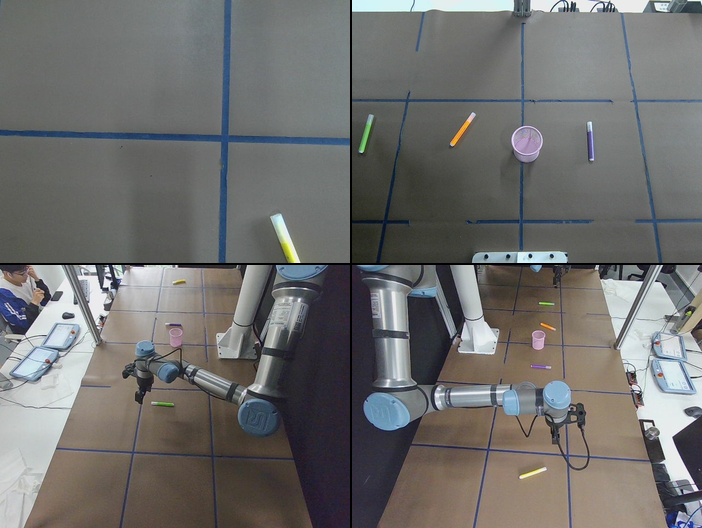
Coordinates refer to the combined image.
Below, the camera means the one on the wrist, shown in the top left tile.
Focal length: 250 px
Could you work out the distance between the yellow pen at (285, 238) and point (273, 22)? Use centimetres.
31.5 cm.

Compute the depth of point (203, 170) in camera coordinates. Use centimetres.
37.9 cm.

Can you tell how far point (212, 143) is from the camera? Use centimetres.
38.1 cm.

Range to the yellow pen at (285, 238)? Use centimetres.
35.0 cm.

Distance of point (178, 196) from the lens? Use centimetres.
38.1 cm.

